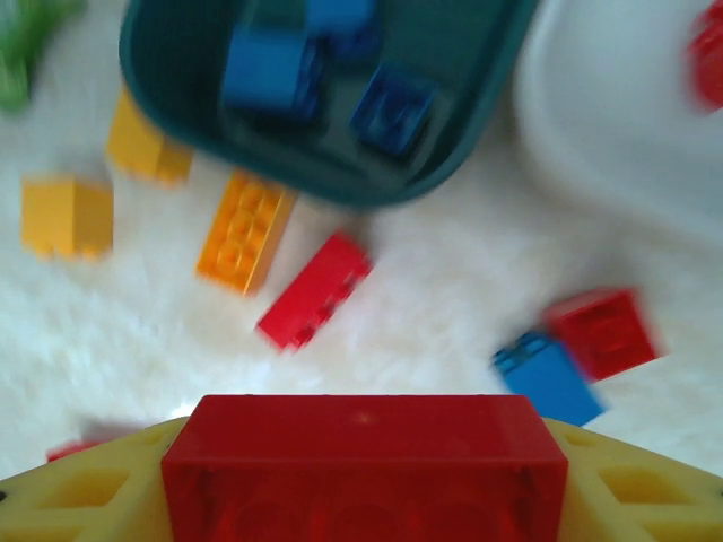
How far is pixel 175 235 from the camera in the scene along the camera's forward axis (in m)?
0.261

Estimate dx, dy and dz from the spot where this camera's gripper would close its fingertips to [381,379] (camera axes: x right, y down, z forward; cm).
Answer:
(1.0, 2.2, 15.0)

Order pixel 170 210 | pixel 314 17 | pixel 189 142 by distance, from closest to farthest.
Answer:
1. pixel 189 142
2. pixel 314 17
3. pixel 170 210

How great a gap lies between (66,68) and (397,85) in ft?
0.687

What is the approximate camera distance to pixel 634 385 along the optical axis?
22.6 centimetres

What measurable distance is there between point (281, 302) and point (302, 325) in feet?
0.051

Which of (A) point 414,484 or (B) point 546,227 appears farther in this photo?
(B) point 546,227

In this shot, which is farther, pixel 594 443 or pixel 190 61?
pixel 190 61

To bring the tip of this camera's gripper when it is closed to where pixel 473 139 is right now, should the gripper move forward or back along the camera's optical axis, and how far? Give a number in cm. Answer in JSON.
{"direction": "forward", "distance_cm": 8.1}

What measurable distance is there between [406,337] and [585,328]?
0.089 meters

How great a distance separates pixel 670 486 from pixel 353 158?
20.7 centimetres

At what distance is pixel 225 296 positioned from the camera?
0.841 feet

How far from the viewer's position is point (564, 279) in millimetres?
232

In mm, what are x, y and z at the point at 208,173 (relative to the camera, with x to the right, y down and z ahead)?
(-89, -60, 258)

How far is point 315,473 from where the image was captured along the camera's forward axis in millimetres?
68

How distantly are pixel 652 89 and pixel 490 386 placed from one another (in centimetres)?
17.4

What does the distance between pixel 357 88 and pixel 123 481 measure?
0.226m

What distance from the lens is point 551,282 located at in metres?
0.232

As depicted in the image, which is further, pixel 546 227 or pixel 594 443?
pixel 546 227

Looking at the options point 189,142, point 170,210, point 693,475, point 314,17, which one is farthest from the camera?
point 170,210

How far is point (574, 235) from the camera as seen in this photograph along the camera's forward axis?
23.1 cm

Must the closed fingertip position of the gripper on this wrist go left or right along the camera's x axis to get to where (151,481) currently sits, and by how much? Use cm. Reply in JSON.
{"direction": "left", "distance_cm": 3.3}

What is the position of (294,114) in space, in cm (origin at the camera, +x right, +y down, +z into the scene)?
(-3.6, -8.5, 23.4)

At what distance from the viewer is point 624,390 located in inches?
8.94

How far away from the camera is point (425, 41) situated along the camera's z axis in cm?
24.0

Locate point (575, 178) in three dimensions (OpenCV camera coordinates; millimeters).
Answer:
(82, -37, 170)

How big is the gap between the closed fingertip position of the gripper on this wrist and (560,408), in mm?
143
